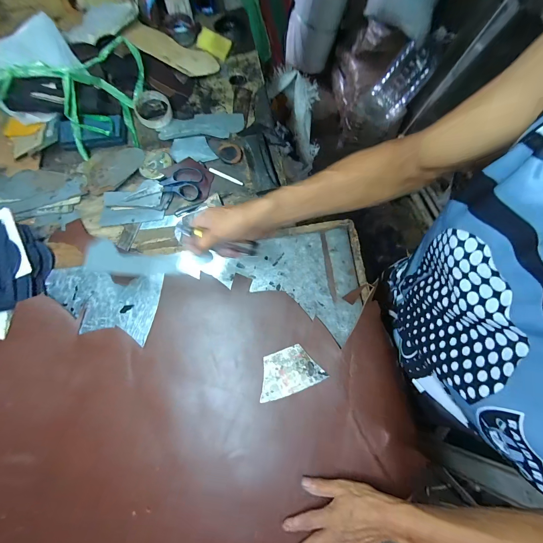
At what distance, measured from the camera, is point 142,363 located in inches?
19.48

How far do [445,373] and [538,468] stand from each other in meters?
0.107

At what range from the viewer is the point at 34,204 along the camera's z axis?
612mm

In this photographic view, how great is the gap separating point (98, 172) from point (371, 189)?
0.598 metres

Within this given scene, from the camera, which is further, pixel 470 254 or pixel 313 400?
pixel 313 400

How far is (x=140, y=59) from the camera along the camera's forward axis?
0.676 m

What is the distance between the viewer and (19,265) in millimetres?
503

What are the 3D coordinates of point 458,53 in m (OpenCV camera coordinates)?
(0.876, -1.025, 1.275)

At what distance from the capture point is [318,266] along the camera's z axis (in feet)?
1.705

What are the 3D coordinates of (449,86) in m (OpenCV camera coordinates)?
(0.846, -0.876, 1.289)

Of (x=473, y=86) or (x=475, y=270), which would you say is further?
(x=473, y=86)

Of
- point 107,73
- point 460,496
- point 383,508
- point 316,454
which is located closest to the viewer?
point 383,508

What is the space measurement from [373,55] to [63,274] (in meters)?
1.799

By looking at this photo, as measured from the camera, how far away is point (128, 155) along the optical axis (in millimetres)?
626

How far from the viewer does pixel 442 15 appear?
46.11 inches

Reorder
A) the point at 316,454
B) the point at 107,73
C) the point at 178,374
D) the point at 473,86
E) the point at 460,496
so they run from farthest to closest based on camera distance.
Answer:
the point at 473,86 > the point at 460,496 > the point at 107,73 > the point at 178,374 > the point at 316,454

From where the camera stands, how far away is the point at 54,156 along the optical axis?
654mm

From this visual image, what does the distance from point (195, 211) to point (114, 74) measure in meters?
0.429

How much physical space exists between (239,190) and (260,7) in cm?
49.9

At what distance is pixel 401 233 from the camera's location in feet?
4.932

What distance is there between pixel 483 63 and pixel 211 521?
182.2 centimetres

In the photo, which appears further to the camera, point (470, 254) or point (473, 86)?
point (473, 86)

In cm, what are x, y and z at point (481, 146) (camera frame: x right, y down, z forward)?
(20.9, -12.4, 27.0)
